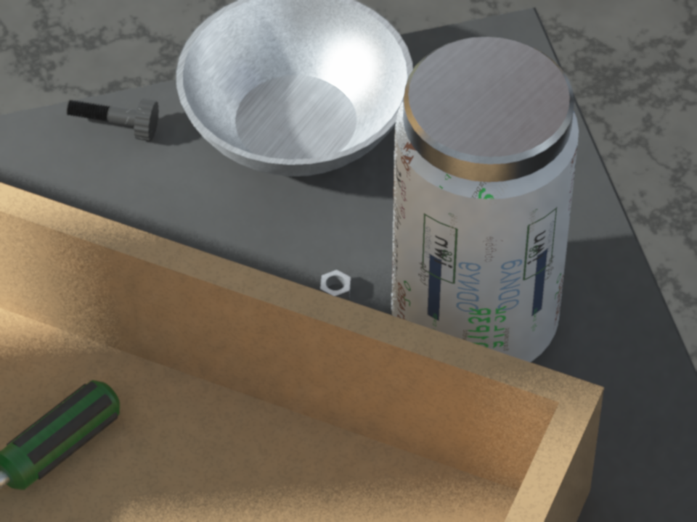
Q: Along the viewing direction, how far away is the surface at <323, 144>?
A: 1.191 meters.
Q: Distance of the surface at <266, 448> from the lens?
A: 1.087 meters.
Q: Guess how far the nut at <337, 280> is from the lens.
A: 1.142 meters.
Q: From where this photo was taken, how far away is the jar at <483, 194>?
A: 1.011 meters.
